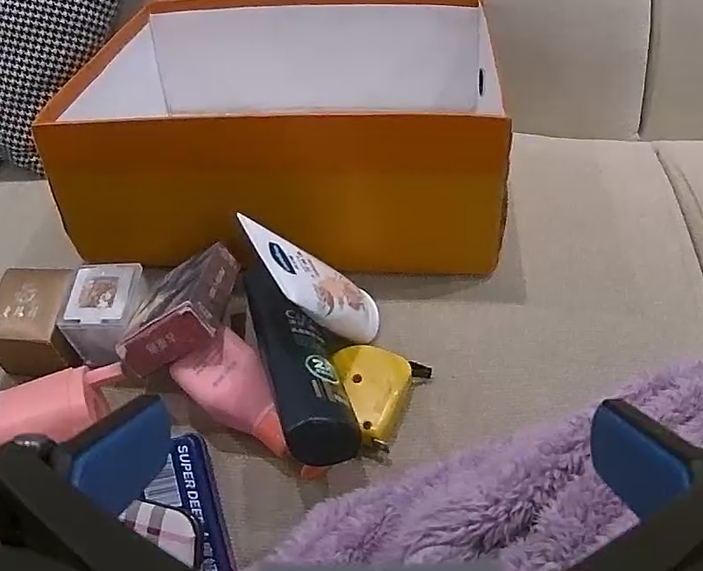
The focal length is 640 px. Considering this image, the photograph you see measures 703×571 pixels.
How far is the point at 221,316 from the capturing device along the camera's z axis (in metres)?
0.351

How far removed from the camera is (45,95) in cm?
50.2

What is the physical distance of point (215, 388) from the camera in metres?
0.339

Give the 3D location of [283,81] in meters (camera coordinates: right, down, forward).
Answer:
(-0.061, -0.175, 0.541)

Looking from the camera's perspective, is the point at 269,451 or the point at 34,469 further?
the point at 269,451

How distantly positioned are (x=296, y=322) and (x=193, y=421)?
88 mm

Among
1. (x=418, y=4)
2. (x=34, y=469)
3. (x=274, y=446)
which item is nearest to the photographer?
(x=34, y=469)

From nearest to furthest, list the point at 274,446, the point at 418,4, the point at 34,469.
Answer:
the point at 34,469 < the point at 274,446 < the point at 418,4

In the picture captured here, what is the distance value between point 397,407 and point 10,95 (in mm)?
423

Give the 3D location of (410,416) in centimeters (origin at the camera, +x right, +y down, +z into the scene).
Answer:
(3.2, 7.3, 35.6)

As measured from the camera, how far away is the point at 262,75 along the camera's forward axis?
1.770 feet

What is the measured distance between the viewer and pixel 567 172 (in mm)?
484

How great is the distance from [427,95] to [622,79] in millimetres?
180

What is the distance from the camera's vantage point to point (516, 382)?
1.195 feet

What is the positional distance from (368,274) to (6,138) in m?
0.353

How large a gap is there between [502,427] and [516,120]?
32.5 centimetres

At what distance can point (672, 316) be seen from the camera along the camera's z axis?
0.382 meters

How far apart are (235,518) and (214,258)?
151 mm

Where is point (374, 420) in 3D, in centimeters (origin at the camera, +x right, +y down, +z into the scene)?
(1.1, 7.1, 33.4)

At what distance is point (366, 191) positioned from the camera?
36.9 centimetres

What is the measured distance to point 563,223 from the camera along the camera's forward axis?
44.5cm

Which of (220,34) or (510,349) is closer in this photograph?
(510,349)

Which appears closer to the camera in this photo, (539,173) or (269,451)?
(269,451)
